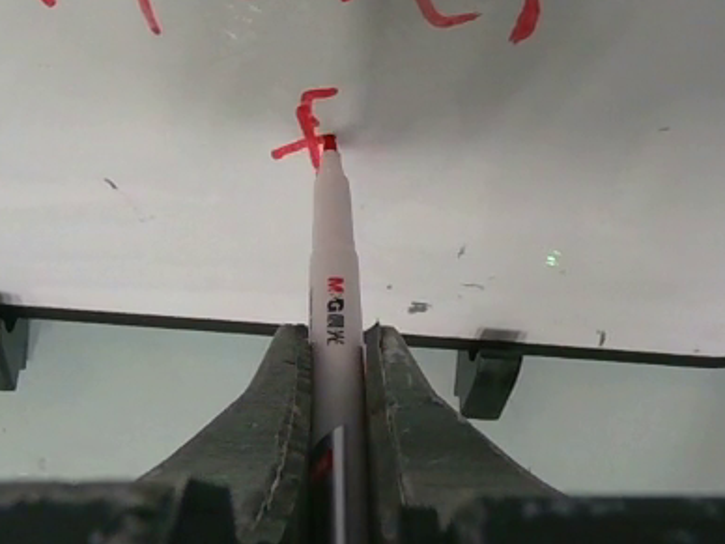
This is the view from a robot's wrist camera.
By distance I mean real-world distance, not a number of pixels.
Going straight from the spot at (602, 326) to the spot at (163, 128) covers 145mm.
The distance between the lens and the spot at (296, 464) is 84mm.
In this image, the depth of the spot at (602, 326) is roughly 250mm.
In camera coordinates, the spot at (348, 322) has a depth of 136mm.
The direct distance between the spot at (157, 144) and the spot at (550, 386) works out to 157mm.
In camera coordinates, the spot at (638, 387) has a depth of 278mm.
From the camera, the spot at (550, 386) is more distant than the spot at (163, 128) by 89mm.
